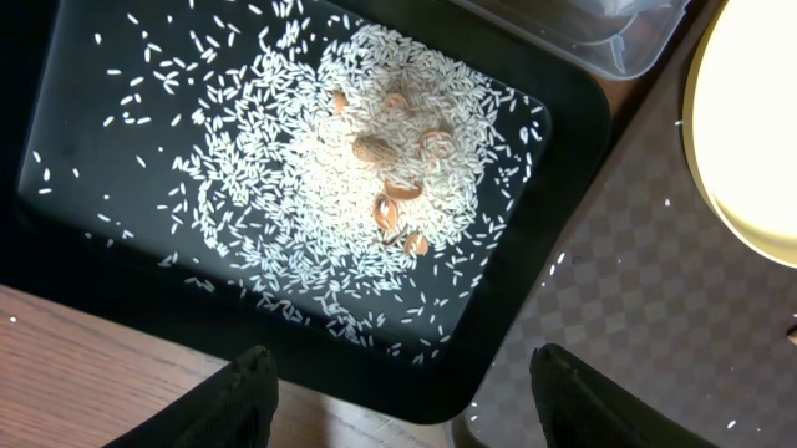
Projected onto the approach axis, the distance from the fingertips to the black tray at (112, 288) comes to 0.10 m.
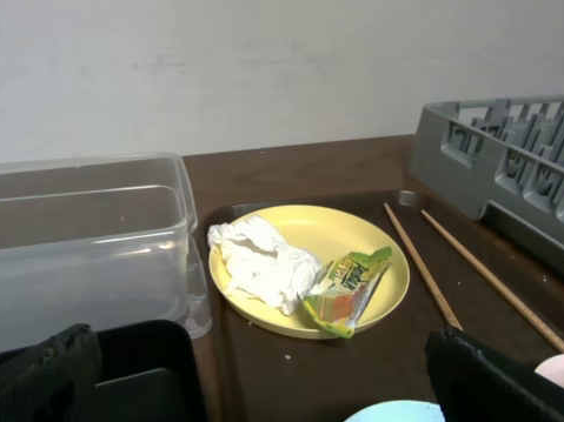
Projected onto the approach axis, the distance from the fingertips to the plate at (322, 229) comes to 0.30 m.
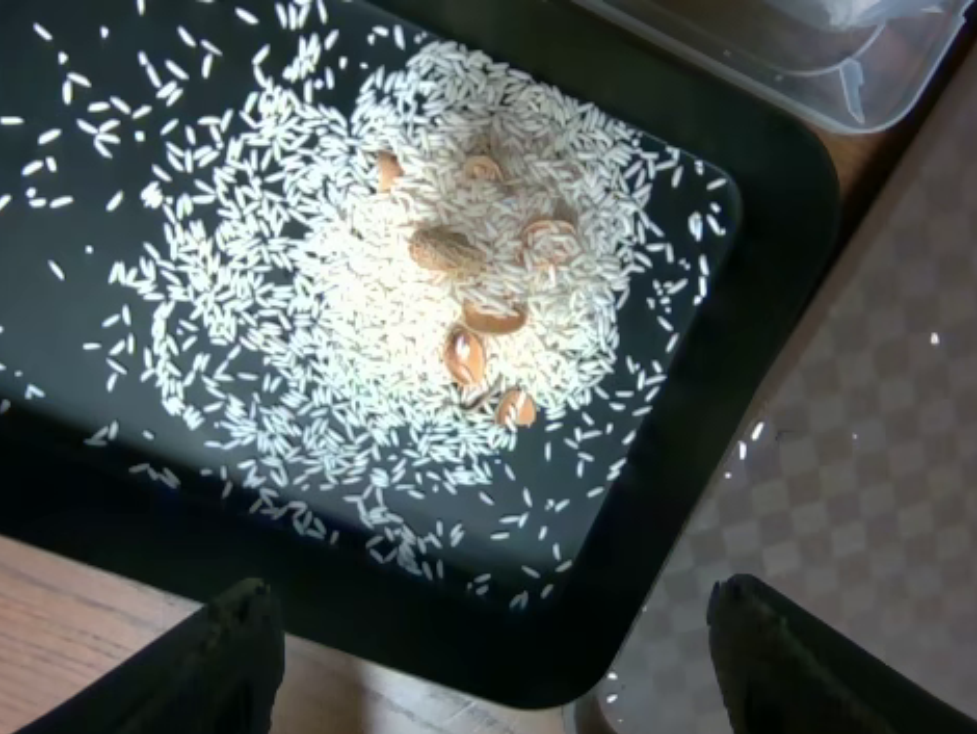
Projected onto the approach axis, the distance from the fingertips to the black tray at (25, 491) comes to 0.10 m.
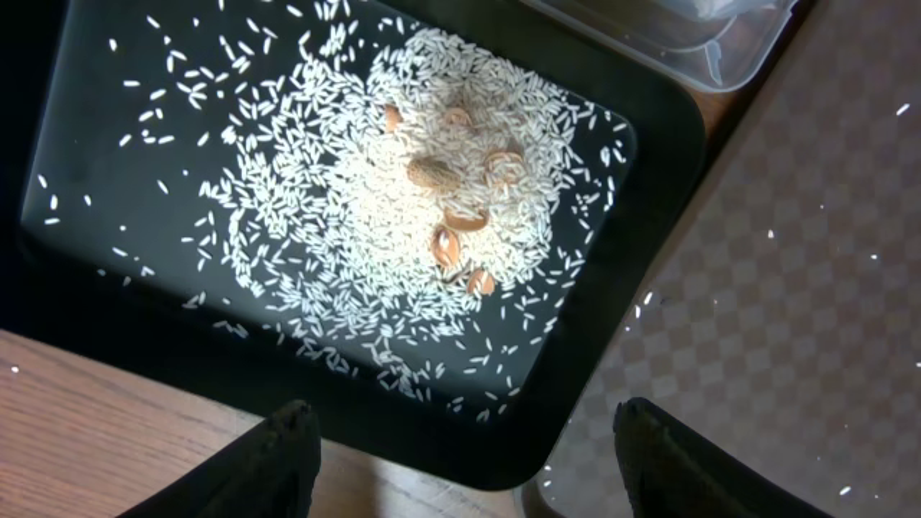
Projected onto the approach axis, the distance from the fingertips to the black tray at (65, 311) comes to 0.10 m.
